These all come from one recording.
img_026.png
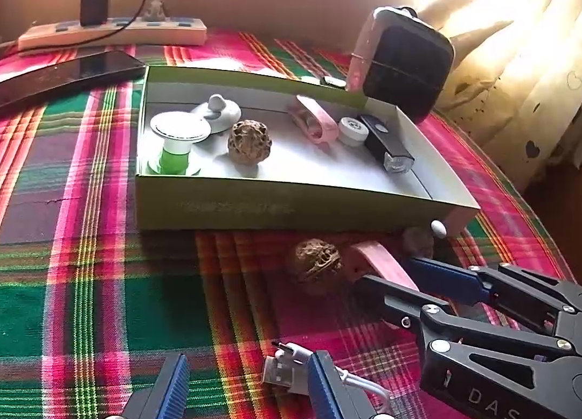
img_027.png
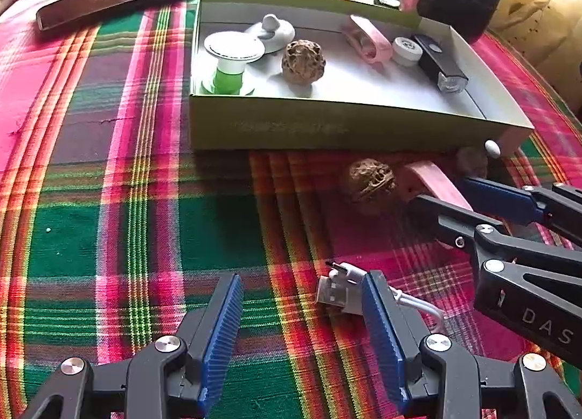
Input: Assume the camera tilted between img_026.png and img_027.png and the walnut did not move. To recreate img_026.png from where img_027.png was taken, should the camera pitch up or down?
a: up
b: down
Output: a
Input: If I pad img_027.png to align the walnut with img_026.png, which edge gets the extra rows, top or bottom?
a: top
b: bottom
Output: a
